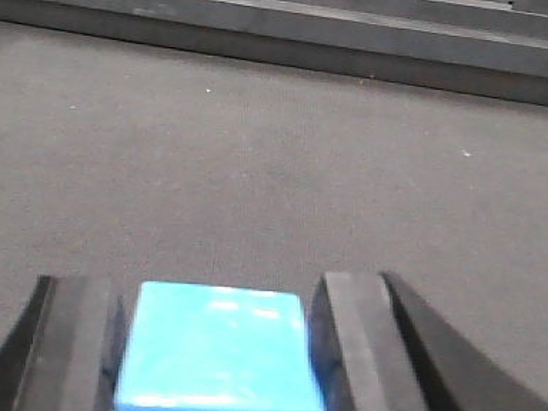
Q: How far back from the lens is the belt at (189,144), in cm?
A: The depth is 72.0 cm.
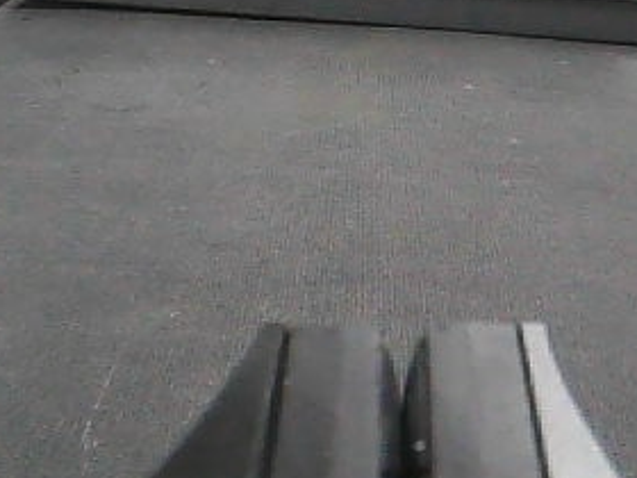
Q: How far back from the lens is the conveyor at (362,153), in cm?
A: The depth is 66.8 cm.
